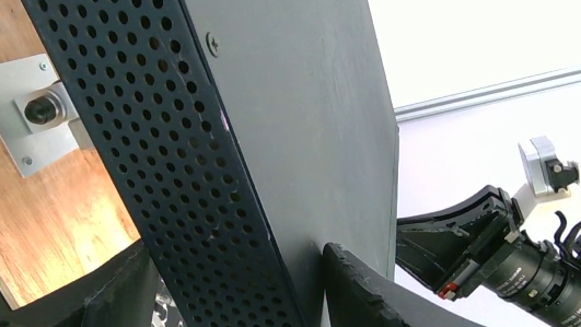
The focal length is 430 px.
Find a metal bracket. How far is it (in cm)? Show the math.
Pixel: (7, 86)
Opposite edges: (5, 62), (54, 161)
Apparent size = √((54 - 5)² + (161 - 62)²) = 110 px
True size ≈ 10.1 cm
Depth = focal length · true size / apparent size = 430 · 10.1 / 110 = 39.5 cm
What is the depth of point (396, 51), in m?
0.908
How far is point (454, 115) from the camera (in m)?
0.939
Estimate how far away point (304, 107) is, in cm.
16.4
